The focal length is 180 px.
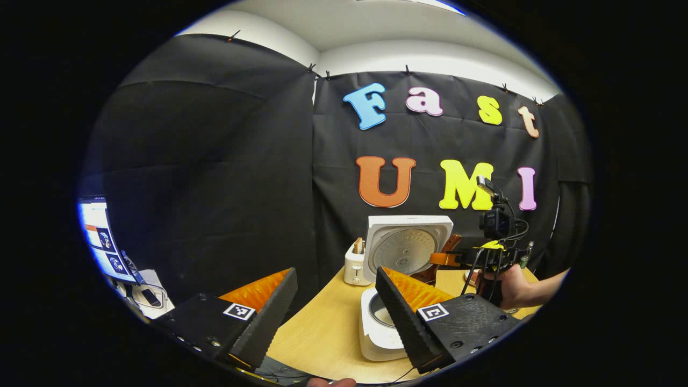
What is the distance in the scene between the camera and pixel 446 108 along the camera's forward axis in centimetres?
75.1

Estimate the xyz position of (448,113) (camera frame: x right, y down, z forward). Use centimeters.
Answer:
(60.9, -54.1, 75.4)

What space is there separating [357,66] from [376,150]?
76.4 cm

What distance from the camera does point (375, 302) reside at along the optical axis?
0.38 meters

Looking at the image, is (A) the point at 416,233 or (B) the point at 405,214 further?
(B) the point at 405,214

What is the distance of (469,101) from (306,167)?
1.11 m

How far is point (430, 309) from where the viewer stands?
2.48 inches

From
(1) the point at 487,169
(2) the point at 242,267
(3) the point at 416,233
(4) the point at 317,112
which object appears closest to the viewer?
(3) the point at 416,233

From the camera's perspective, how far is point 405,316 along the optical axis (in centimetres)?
7.0

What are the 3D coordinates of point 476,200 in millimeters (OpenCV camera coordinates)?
(732, 30, 736)

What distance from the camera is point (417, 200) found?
0.85m

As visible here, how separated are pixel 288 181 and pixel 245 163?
254 millimetres

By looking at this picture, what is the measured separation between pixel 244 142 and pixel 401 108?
857 mm

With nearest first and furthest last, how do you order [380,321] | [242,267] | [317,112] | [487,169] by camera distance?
[380,321] → [242,267] → [487,169] → [317,112]

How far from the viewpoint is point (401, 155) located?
87.1 cm

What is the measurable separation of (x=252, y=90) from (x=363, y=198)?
2.846ft

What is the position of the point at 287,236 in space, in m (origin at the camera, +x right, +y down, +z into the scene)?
(-0.286, 0.236, 0.817)

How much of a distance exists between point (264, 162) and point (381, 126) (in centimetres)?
66.4

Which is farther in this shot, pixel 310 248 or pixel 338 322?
pixel 310 248

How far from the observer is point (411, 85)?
0.80m

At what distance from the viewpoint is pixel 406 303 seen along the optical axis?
80 mm

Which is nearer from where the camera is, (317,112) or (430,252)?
(430,252)

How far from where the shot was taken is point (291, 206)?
0.84 m
